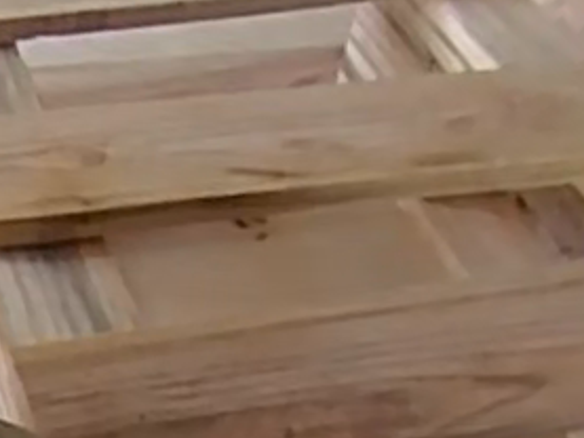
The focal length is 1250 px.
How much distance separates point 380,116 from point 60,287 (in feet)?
0.599

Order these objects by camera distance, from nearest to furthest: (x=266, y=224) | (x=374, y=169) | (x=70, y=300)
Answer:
1. (x=70, y=300)
2. (x=374, y=169)
3. (x=266, y=224)

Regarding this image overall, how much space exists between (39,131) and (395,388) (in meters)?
0.197

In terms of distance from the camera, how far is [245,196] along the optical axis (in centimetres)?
52.8

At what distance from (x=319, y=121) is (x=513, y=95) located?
9.9 cm

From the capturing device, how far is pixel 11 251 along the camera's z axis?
0.497 metres

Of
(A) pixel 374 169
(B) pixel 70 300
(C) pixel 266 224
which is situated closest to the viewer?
(B) pixel 70 300

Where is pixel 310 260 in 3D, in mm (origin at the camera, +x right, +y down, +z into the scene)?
(10, 24, 729)

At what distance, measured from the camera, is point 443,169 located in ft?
1.855

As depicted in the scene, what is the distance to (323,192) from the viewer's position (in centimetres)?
53.9

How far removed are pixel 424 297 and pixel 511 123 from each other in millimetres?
133

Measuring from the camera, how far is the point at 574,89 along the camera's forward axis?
2.050 ft

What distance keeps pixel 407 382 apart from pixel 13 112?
22.2cm

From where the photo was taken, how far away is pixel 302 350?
0.460 metres

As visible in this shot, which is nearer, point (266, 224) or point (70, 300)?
point (70, 300)

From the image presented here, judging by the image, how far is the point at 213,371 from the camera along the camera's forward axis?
1.451 feet

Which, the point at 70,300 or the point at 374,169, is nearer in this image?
the point at 70,300

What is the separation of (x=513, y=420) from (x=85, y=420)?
0.153 metres

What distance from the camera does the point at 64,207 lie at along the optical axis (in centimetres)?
49.2

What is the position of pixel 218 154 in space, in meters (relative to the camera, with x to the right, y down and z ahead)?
(-0.032, -0.027, 0.540)

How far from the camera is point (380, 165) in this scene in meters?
0.558

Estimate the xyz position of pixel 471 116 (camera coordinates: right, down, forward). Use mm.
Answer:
(81, -46, 596)
